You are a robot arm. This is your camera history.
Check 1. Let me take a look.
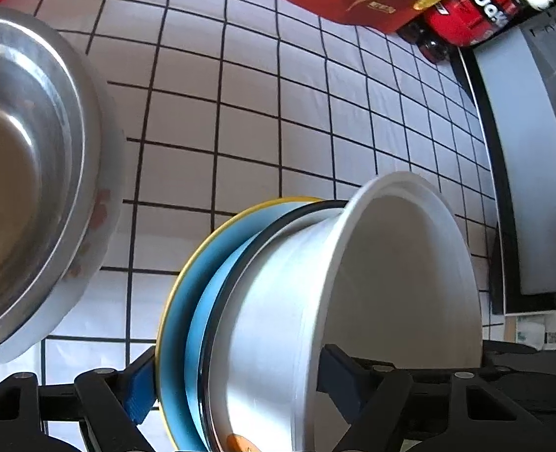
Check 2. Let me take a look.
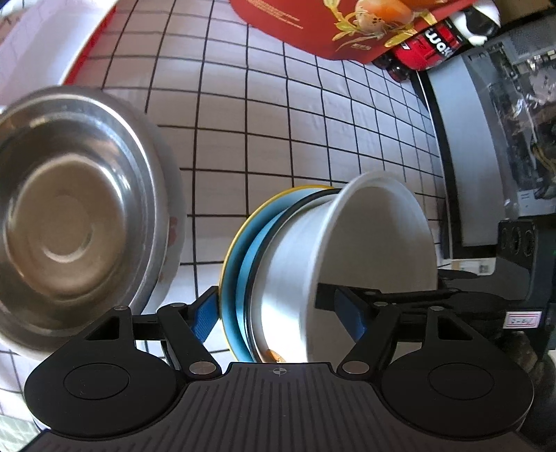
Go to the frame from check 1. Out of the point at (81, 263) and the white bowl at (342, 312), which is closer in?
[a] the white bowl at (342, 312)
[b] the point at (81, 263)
b
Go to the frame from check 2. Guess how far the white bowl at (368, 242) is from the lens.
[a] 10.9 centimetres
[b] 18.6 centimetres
b
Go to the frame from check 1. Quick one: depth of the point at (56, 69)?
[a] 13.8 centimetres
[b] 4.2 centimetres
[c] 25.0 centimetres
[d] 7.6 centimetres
a
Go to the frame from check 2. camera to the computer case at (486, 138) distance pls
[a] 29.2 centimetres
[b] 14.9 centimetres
a
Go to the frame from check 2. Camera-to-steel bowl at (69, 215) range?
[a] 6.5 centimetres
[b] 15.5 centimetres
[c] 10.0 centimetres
b
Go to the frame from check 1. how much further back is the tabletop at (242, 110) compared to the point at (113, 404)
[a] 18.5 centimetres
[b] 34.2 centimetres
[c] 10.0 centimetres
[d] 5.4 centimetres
a
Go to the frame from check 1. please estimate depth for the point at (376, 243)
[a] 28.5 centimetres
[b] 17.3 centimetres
b
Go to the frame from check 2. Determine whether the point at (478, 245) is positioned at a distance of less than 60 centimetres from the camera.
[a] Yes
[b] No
a
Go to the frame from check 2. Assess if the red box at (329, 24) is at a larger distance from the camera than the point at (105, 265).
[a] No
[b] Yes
b
